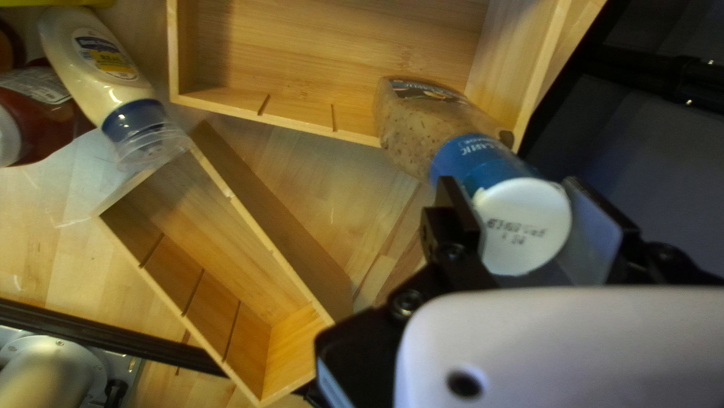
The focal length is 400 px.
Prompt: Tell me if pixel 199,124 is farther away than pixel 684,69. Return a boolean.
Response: False

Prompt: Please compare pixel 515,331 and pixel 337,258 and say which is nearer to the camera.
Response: Pixel 515,331.

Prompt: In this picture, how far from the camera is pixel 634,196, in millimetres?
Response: Approximately 468 mm.

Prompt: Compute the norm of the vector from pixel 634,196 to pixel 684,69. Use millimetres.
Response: Approximately 149 mm.

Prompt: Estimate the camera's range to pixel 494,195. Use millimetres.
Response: Approximately 135 mm.

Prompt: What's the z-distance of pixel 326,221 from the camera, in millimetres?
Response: Approximately 456 mm.

